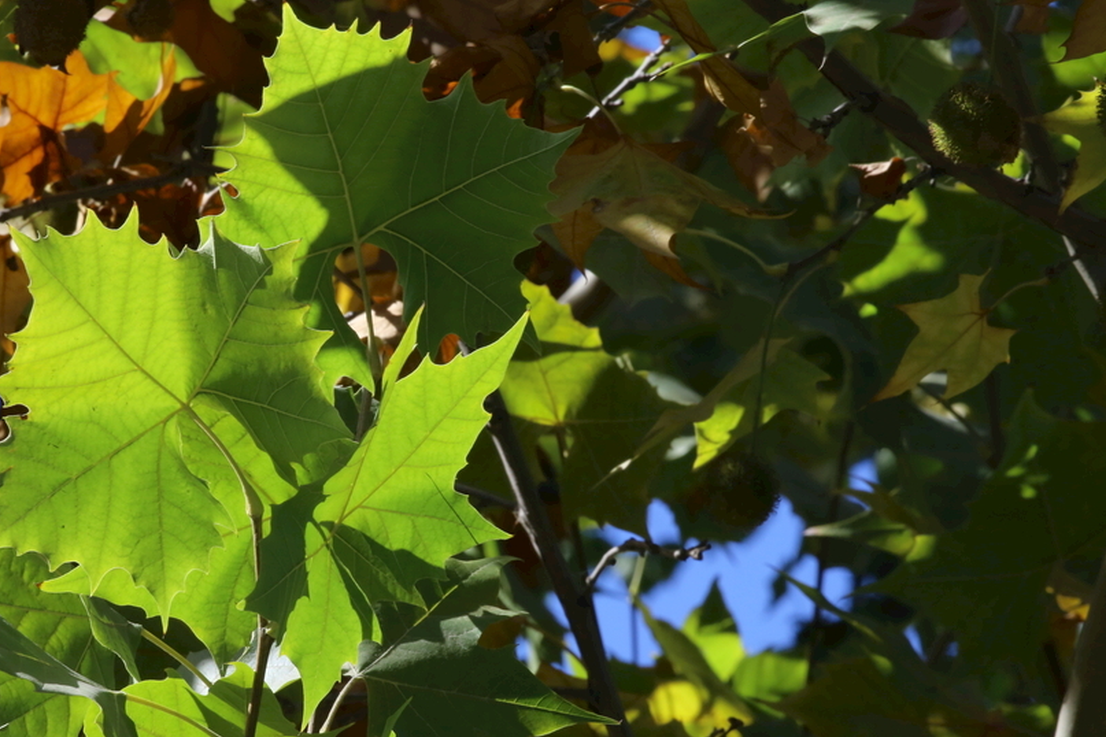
sensor-to-spiky seed ball @ (51, 21) distance = 69.8 centimetres
the orange autumn leaf @ (33, 113) observed depth = 72.3 centimetres
the wilted leaf @ (633, 192) depth estimate = 65.4 centimetres
range to the brown dried leaf @ (695, 37) = 64.5 centimetres
distance camera to the yellow leaf @ (950, 343) = 69.4 centimetres
depth at pixel (1086, 550) = 71.0 centimetres
est. distance the wilted leaf @ (633, 192) to the orange autumn leaf @ (33, 113) = 25.8 centimetres
pixel (584, 180) depth estimate = 66.3 centimetres
